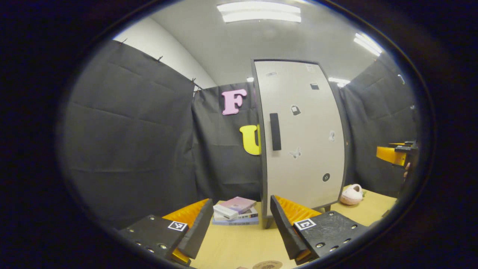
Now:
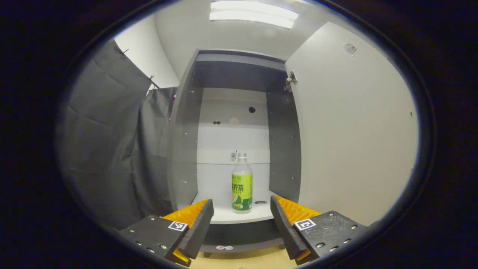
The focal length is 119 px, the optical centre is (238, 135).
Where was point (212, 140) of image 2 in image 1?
hidden
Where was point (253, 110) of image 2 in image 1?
hidden
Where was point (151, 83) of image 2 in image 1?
[195, 85]
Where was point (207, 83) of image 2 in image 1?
hidden
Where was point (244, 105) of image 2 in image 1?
hidden
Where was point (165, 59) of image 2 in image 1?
[195, 62]
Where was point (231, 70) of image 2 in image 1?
hidden
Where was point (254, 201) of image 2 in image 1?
hidden
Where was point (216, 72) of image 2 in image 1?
hidden
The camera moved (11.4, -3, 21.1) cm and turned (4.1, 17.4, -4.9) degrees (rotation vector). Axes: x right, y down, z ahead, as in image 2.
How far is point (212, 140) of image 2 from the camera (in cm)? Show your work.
Same point in image 1: hidden, so can't triangulate
Depth ≈ 55.3 cm
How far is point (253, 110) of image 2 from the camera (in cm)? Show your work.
Same point in image 1: hidden, so can't triangulate
Depth ≈ 62.5 cm
